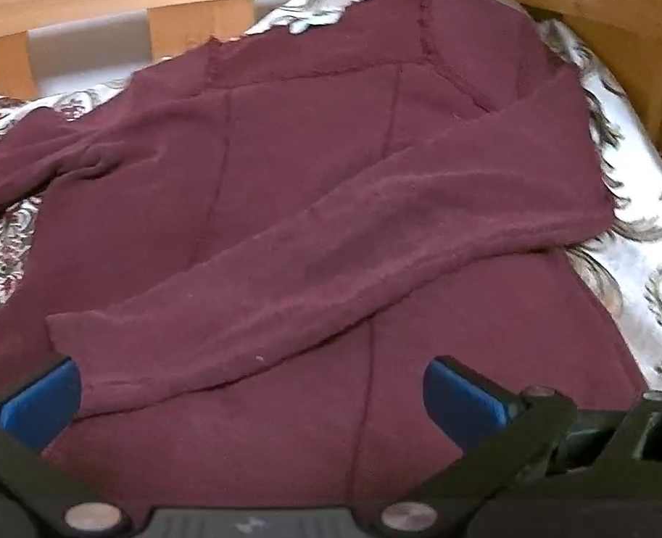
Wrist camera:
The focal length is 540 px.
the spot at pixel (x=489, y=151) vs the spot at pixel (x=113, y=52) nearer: the spot at pixel (x=489, y=151)
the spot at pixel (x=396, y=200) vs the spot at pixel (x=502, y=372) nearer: the spot at pixel (x=502, y=372)
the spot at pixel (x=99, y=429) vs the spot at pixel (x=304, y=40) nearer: the spot at pixel (x=99, y=429)
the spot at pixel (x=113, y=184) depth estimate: 362 mm
